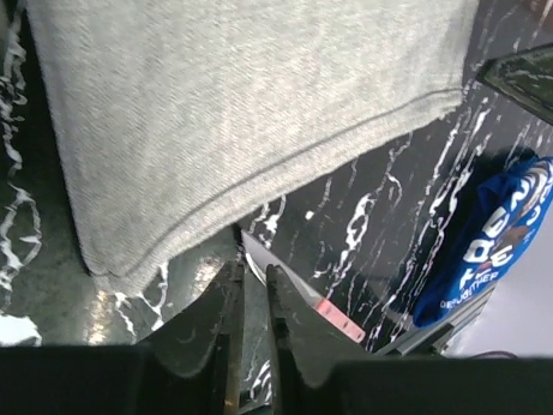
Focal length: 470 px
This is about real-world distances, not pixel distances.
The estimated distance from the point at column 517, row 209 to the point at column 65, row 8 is 464 millimetres.
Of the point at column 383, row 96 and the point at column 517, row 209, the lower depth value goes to the point at column 383, row 96.
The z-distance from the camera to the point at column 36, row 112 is 126 millimetres.
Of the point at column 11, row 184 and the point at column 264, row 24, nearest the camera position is the point at column 11, row 184.
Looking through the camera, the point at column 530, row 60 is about 251 millimetres away.
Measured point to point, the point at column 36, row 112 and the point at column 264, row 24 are 81 millimetres apart.
